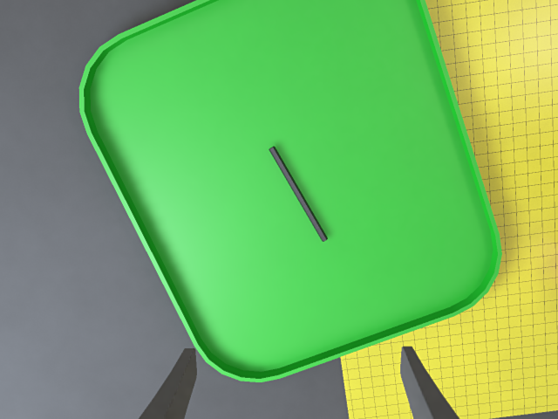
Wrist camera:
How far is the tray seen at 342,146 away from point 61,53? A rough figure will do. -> 204 mm
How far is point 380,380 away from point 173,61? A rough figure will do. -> 289 mm
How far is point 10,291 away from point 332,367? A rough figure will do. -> 259 mm
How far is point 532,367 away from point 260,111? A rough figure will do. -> 294 mm
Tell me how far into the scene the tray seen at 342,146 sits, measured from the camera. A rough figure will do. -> 345 mm
